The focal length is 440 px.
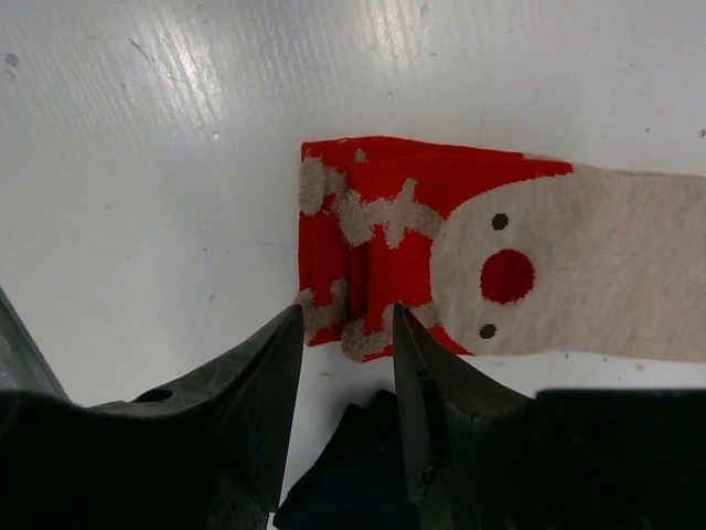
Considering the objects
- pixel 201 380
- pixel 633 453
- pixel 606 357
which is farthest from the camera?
pixel 606 357

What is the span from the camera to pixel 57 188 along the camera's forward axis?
15.8 centimetres

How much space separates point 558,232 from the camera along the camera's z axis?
6.47 inches

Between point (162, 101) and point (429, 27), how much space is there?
9.7 centimetres

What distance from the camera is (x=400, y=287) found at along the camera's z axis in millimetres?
162

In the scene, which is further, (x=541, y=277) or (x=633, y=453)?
(x=541, y=277)

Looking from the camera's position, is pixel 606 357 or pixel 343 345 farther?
pixel 606 357

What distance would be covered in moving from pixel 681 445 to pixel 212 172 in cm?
15.8

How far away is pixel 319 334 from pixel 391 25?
11.5cm

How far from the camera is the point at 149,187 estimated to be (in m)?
0.160

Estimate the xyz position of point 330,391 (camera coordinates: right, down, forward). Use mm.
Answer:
(-14, 57, 193)

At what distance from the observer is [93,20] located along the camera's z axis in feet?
0.467

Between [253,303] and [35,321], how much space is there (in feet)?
0.288

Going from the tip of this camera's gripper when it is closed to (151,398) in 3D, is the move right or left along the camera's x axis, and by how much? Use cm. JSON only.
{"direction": "left", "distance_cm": 3.1}

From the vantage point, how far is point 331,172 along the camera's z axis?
15.1cm

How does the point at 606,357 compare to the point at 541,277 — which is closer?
the point at 541,277

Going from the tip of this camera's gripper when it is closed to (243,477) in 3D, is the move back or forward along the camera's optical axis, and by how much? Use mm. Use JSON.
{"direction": "back", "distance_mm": 71}

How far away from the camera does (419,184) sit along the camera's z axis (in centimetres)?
15.3

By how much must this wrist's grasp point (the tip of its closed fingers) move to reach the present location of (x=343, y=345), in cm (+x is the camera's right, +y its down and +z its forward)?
(-0.2, 1.5, 2.6)

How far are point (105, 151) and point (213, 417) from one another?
0.431 feet

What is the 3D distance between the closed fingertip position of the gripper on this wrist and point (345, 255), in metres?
0.024

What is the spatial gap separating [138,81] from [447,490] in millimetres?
157

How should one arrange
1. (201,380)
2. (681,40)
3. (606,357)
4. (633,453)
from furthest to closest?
(606,357) > (681,40) > (201,380) > (633,453)

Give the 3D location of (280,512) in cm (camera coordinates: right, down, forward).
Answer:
(-3.7, 11.5, 19.7)

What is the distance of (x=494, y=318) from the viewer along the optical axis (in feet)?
0.558

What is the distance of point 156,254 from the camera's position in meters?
0.168

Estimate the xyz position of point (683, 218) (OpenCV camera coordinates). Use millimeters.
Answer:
(129, -18, 173)
